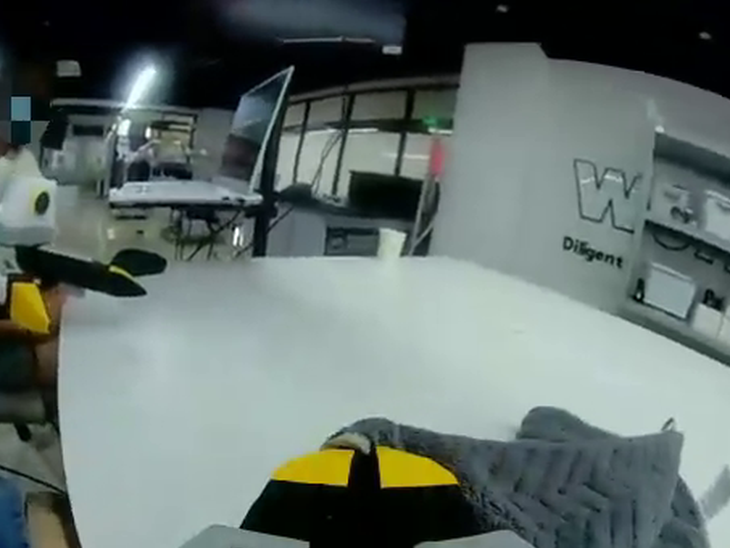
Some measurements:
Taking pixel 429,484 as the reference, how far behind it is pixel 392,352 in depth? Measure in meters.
0.31
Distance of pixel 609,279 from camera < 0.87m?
nope
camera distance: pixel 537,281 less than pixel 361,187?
yep
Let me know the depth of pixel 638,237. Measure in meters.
1.92
